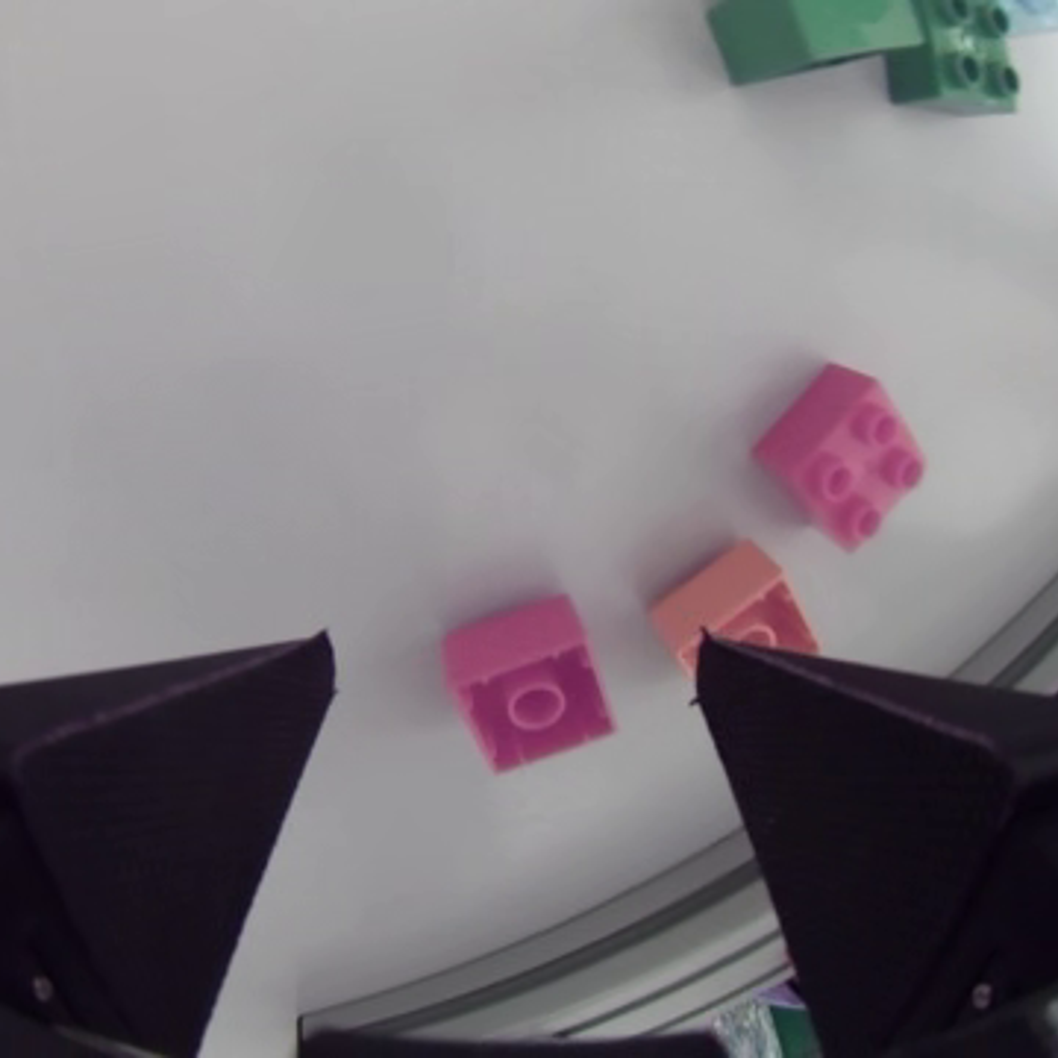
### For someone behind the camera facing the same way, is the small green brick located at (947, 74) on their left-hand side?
No.

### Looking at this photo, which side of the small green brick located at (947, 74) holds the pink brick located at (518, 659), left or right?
Left.

